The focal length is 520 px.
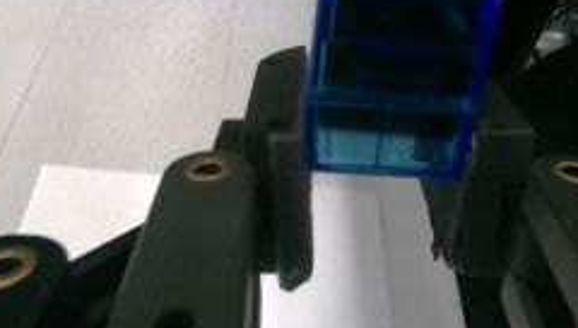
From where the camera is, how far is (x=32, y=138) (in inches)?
9.50

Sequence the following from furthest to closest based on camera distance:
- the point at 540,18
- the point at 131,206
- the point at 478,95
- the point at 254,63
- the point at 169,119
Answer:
the point at 540,18
the point at 254,63
the point at 169,119
the point at 131,206
the point at 478,95

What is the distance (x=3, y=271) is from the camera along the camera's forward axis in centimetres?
6.5

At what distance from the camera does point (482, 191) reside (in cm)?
8.5

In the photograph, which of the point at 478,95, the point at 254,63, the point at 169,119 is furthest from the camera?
the point at 254,63

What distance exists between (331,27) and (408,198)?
0.18 meters

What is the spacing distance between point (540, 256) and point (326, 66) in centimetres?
4.6

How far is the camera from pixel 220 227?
0.218 feet

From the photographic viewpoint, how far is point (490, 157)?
0.270 ft

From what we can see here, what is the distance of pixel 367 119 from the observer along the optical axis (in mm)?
88

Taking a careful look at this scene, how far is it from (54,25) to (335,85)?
247 mm

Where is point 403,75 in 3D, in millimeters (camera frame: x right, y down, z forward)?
(19, -15, 86)

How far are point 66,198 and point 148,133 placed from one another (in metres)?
0.05

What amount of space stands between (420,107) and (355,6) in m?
0.02

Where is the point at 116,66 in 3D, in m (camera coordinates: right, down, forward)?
(-0.088, -0.050, 0.274)

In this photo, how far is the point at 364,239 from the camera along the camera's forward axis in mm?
233

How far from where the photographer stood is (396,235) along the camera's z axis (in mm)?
237

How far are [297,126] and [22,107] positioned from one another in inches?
8.22

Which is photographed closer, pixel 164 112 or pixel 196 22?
pixel 164 112

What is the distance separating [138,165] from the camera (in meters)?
0.24

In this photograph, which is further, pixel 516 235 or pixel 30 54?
pixel 30 54

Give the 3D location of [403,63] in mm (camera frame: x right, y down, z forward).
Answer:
(19, -17, 85)

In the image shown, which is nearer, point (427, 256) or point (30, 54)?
point (427, 256)
